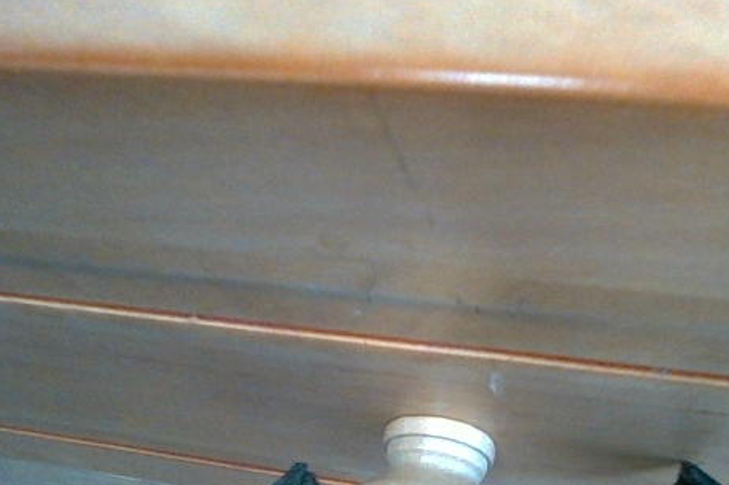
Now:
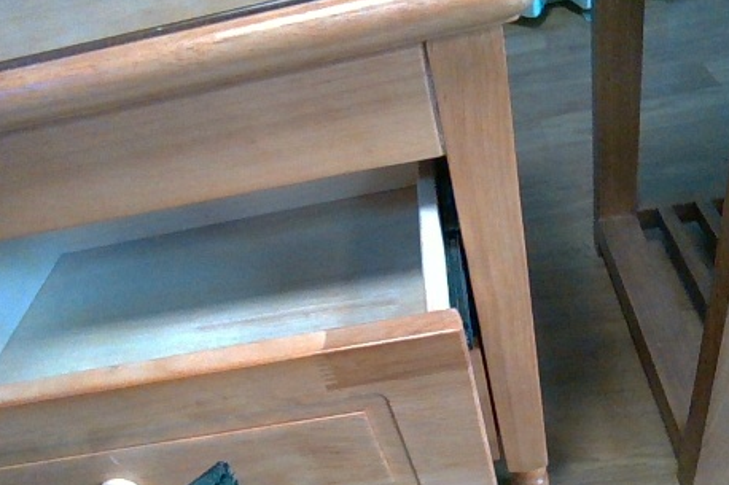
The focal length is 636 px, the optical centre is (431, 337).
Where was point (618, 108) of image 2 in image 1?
out of view
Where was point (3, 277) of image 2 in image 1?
out of view
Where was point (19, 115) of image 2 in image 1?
out of view
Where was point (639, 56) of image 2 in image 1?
out of view
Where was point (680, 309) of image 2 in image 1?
out of view
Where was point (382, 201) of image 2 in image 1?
out of view
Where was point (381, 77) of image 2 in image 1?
out of view
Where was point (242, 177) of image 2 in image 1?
out of view
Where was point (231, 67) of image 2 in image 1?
out of view
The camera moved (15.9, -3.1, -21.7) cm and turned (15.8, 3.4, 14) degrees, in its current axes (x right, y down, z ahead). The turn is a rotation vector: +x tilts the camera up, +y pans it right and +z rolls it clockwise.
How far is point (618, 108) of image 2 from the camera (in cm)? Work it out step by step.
Match in image 1: out of view, so can't triangulate
Depth ≈ 71.7 cm
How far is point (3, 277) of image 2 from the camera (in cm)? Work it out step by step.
Match in image 1: out of view, so can't triangulate
Depth ≈ 48.9 cm
